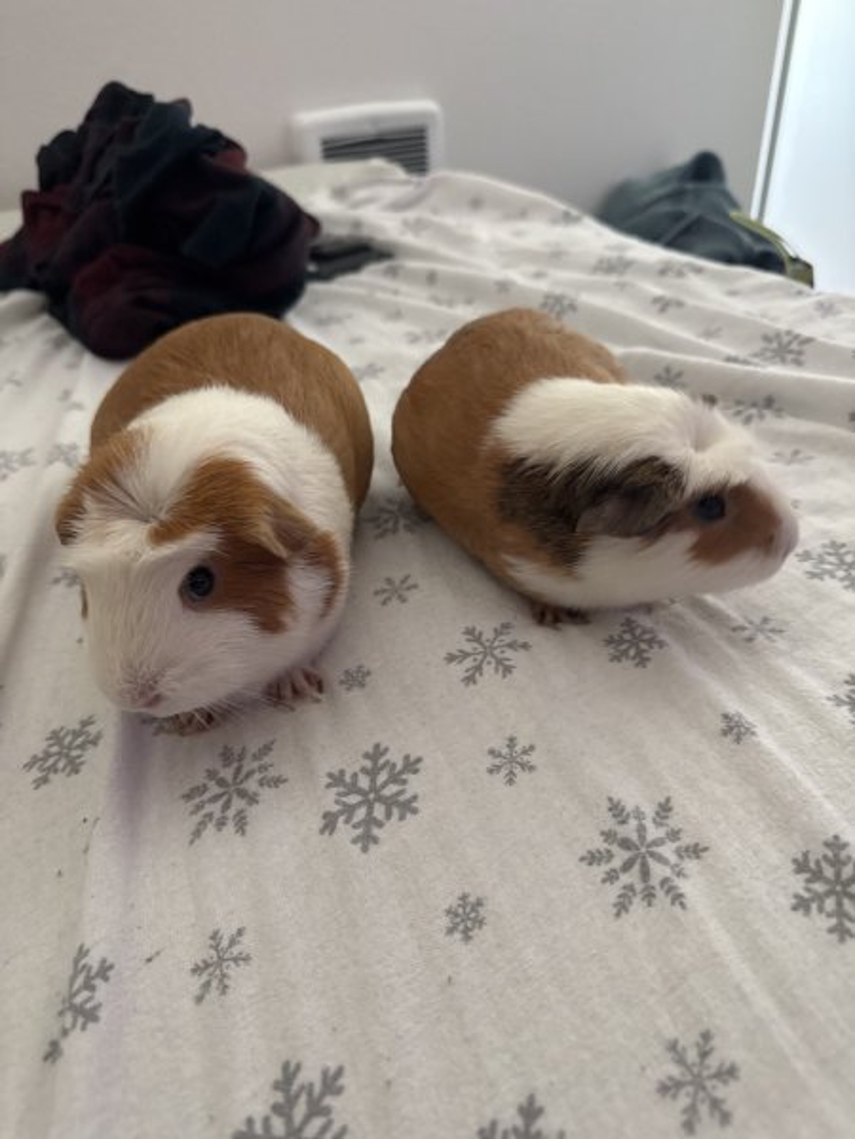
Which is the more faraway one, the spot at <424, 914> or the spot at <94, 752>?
The spot at <94, 752>

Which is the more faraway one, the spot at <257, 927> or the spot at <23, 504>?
The spot at <23, 504>

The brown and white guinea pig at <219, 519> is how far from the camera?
37.7 cm

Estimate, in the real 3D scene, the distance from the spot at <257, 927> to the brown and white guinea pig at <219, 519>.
14.4 cm

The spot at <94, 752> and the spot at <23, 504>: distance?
17.5 cm

